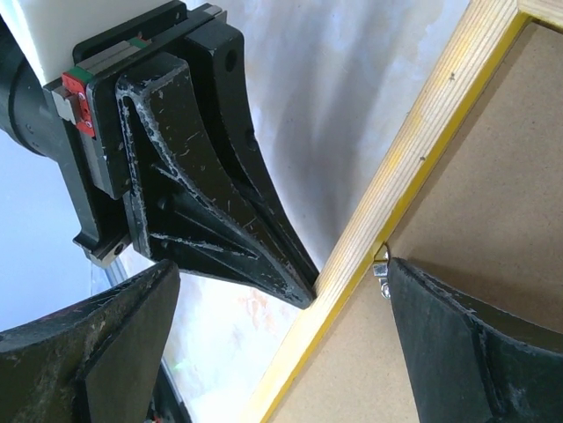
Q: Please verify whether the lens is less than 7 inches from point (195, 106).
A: yep
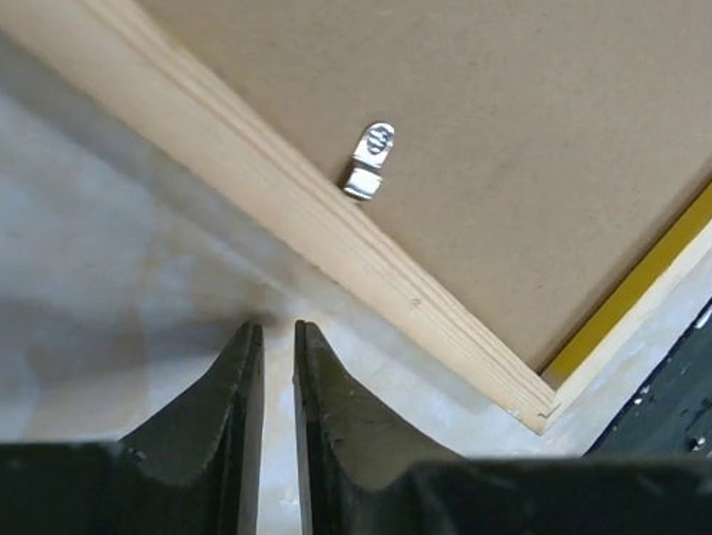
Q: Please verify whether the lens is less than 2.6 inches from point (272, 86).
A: nope
